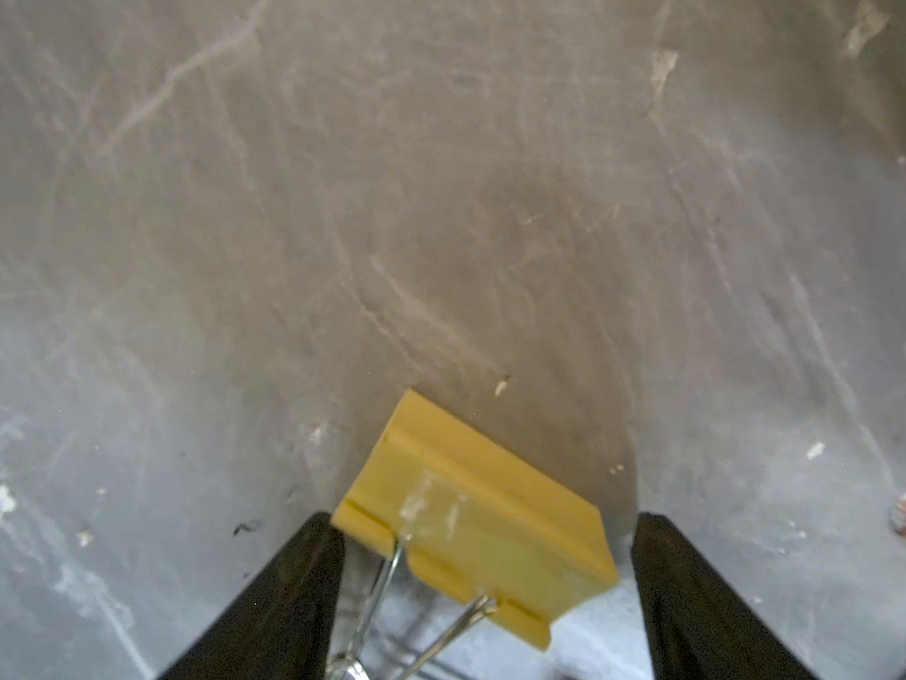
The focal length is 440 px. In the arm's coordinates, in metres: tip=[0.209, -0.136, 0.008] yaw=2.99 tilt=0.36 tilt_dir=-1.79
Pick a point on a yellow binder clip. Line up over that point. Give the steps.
Yellow binder clip: at (472, 513)
Going straight down, the gripper lands at: (480, 539)
Offset right in the image ~ -0.002 m
Offset up in the image ~ 0.010 m
Image right, in the arm's axes = (cos(yaw), sin(yaw)) = (cos(2.99), sin(2.99)) = (-0.989, 0.151)
Image up, in the arm's axes = (-sin(yaw), cos(yaw)) = (-0.151, -0.989)
Move = offset right * image right + offset up * image up = -0.002 * (-0.989, 0.151) + 0.010 * (-0.151, -0.989) = (0.000, -0.010) m
Target = tip + move = (0.209, -0.136) + (0.000, -0.010) = (0.209, -0.146) m
Length of the move = sqrt(0.000**2 + (-0.010)**2) = 0.010 m
Lined up before moving (within 0.02 m)? 0.010 < 0.02, so yes
